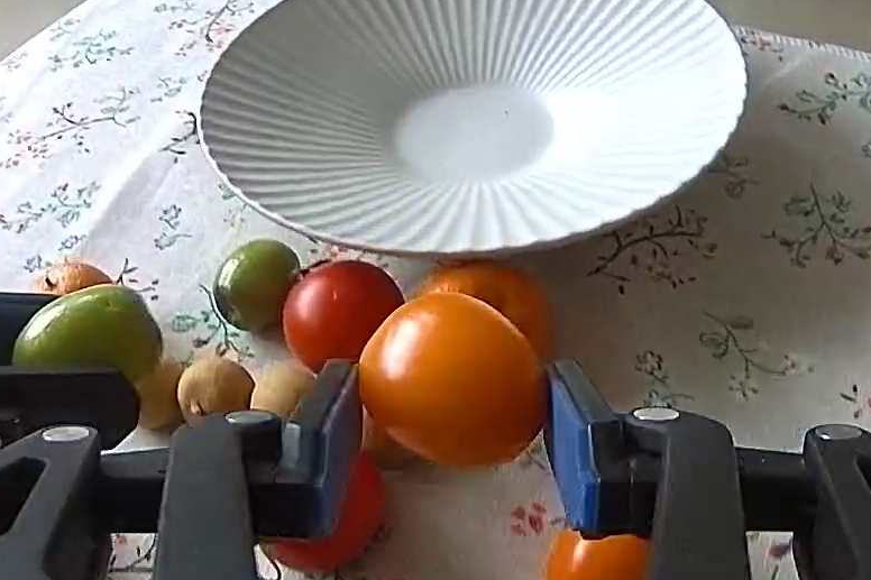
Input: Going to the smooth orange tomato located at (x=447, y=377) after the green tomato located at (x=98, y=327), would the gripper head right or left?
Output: right
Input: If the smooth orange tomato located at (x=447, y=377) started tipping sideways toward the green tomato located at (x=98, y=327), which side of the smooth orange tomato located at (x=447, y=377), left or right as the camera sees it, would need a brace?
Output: left
